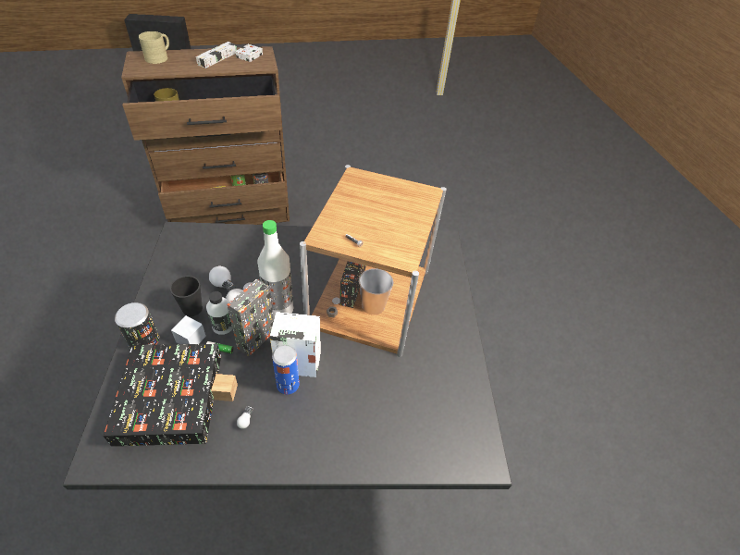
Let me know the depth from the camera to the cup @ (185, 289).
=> 1.27 metres
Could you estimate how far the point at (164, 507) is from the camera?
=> 1.61 metres
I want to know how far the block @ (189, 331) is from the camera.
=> 1.18 metres
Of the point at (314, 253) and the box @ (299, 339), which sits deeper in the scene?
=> the point at (314, 253)
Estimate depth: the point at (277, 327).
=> 1.08 metres
